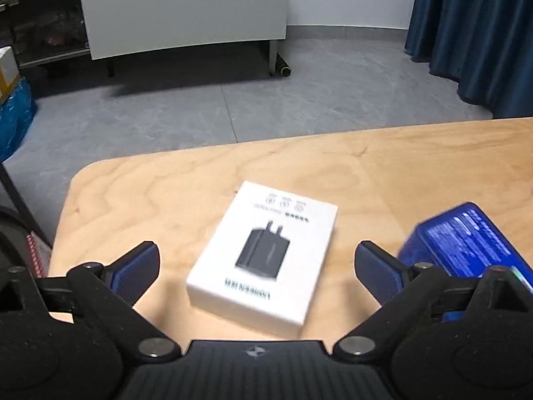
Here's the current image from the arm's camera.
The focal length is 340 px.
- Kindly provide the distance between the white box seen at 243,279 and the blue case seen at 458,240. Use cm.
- 10.7 cm
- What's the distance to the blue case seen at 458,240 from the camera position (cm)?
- 14.8 cm
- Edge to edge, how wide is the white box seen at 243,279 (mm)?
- 51 mm
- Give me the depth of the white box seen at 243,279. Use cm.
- 13.9 cm
